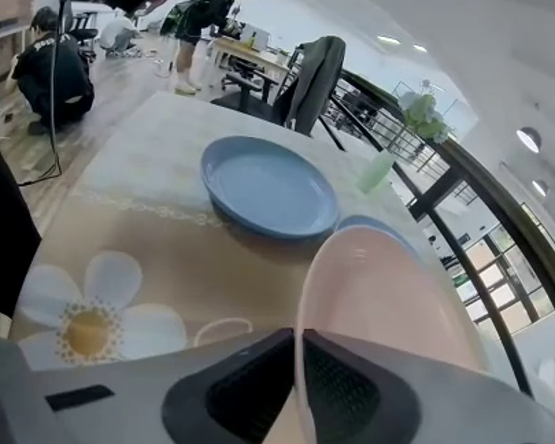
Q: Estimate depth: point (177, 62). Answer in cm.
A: Relative to the camera, point (177, 62) sits at a depth of 260.2 cm.
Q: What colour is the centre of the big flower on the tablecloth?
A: The centre of the flower is yellow-orange.
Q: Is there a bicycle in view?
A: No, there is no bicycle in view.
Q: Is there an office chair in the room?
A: Yes, there is a dark office chair behind the table.
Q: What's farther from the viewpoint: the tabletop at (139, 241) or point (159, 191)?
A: Of the tabletop at (139, 241) and point (159, 191), the more remote from the camera is point (159, 191).
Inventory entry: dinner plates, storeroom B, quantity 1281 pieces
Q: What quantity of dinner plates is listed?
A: 1281 pieces
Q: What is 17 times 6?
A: 17 times 6 is 102.
